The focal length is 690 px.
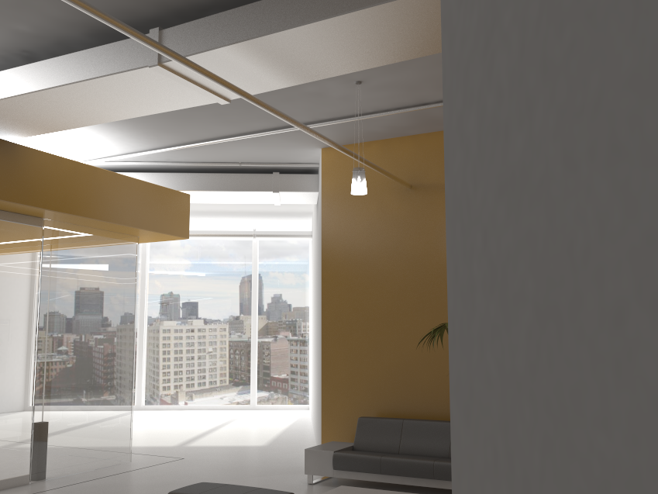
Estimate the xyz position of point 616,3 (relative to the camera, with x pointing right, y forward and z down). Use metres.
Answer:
(0.33, 0.78, -0.28)

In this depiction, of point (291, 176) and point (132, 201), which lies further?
point (291, 176)

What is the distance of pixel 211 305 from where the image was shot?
17.6 m

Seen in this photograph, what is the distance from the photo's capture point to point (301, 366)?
1750 cm

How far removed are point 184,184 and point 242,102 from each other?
129 inches

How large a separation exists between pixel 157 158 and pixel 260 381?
8416mm

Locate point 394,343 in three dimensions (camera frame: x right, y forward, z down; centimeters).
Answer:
(87, 911, 127)

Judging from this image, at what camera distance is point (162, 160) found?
1066cm

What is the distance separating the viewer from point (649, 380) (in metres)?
0.70

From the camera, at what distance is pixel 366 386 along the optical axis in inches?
363

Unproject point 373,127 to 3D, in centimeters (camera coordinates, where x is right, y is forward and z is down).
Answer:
(59, 903, -156)

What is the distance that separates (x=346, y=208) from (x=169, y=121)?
268 cm

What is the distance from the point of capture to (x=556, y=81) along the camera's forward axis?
3.15 ft

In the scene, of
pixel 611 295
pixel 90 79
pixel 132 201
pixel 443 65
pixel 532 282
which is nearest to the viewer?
pixel 611 295

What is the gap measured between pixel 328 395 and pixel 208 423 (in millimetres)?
5797

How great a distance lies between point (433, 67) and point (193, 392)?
12.5 meters

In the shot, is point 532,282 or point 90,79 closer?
point 532,282

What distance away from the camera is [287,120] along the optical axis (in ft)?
21.0

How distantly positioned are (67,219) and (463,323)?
8286 millimetres

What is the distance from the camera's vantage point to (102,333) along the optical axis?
31.3 ft

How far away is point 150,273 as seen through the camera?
57.9 ft

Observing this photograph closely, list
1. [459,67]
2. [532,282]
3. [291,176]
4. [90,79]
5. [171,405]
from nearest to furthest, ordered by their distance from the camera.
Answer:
1. [532,282]
2. [459,67]
3. [90,79]
4. [291,176]
5. [171,405]
